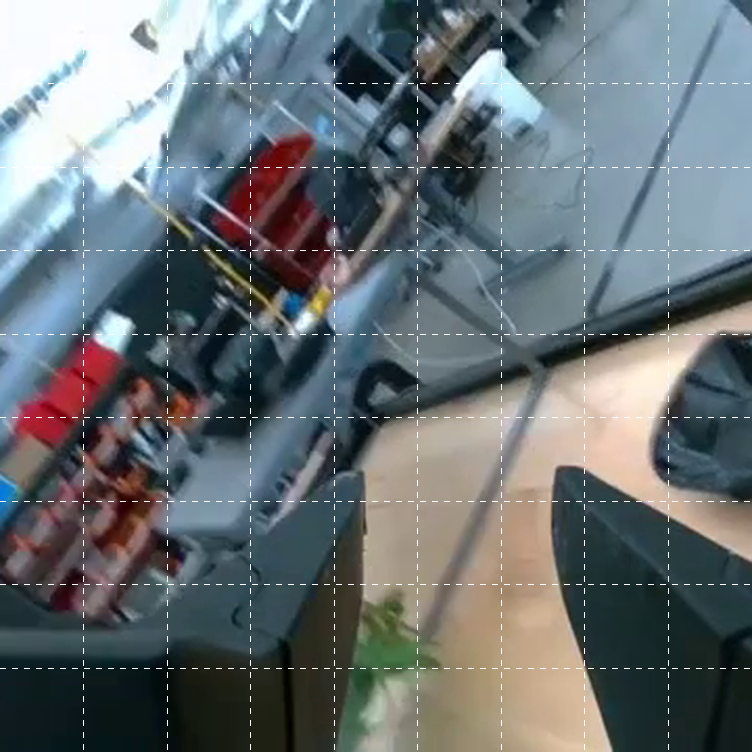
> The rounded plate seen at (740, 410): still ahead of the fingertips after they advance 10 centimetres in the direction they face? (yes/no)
yes
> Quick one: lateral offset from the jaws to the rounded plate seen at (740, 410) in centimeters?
Roughly 14.8 centimetres to the right for the rounded plate seen at (740, 410).
